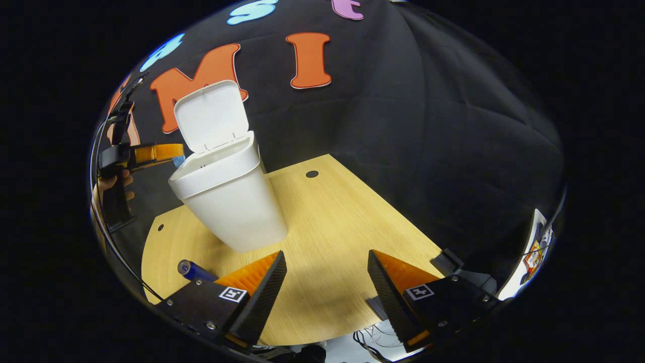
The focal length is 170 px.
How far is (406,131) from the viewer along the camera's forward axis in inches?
21.91

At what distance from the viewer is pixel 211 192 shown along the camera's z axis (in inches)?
9.41

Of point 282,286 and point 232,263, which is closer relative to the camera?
point 282,286

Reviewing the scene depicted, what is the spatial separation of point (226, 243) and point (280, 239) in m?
0.142

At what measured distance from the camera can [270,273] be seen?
0.331 ft

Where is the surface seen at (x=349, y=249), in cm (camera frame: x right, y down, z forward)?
(6.1, 16.0, 33.4)

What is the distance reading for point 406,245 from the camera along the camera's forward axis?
305 mm

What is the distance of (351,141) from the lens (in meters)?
0.718

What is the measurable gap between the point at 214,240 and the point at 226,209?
24.3 centimetres

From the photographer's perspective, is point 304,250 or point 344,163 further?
point 344,163

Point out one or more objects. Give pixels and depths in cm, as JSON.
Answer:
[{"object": "desktop", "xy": [332, 227], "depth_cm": 39.9}]

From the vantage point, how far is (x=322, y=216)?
0.442 meters

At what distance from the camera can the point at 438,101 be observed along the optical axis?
0.372 m

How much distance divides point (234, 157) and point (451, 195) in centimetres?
74.2

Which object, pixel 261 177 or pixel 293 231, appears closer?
pixel 261 177

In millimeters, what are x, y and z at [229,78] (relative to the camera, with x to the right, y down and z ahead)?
(-301, -390, 335)

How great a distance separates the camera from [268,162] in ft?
2.118

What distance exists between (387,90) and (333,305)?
77.2cm
